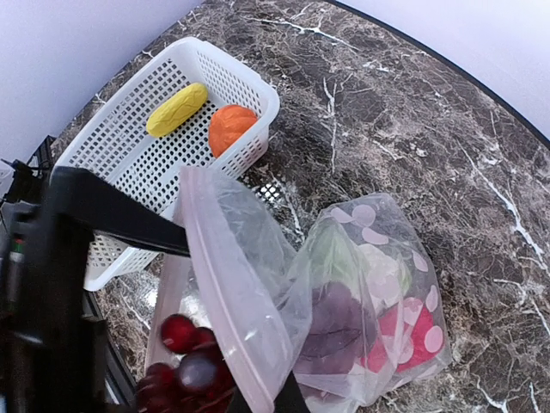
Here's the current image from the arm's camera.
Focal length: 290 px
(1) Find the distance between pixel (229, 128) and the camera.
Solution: 36.0 centimeters
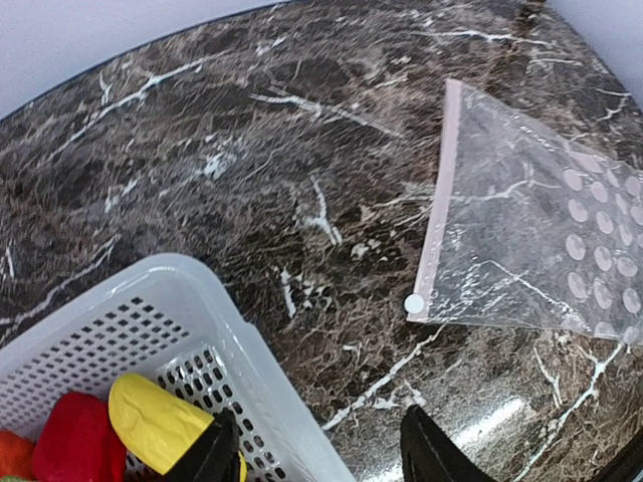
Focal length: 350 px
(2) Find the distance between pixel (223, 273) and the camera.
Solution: 28.7 centimeters
